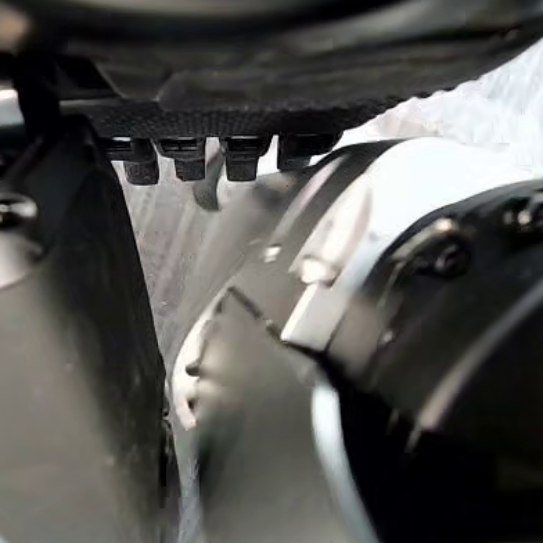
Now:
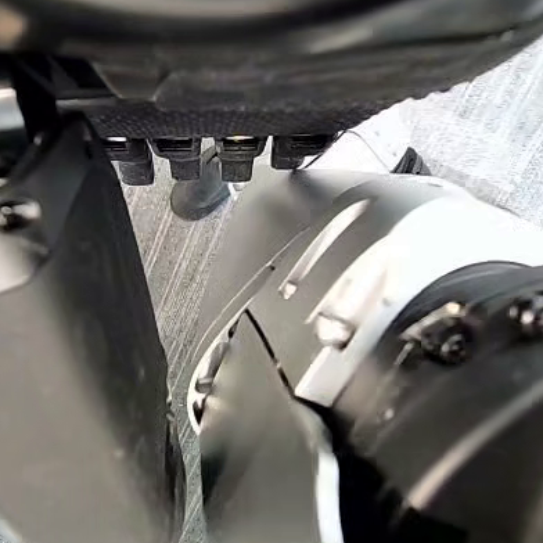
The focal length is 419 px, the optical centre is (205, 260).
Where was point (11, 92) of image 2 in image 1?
on the gripper
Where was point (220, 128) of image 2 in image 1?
on the gripper
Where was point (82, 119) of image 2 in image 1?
on the gripper
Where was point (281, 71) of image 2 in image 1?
on the gripper
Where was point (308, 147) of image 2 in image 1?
on the gripper
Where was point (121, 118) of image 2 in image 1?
on the gripper
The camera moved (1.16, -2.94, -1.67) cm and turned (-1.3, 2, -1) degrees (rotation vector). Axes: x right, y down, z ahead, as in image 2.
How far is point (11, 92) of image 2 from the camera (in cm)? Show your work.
Match in image 1: it moves with the camera, so can't triangulate
Depth ≈ 4.7 cm
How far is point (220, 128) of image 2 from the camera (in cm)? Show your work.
Match in image 1: it moves with the camera, so can't triangulate
Depth ≈ 10.1 cm
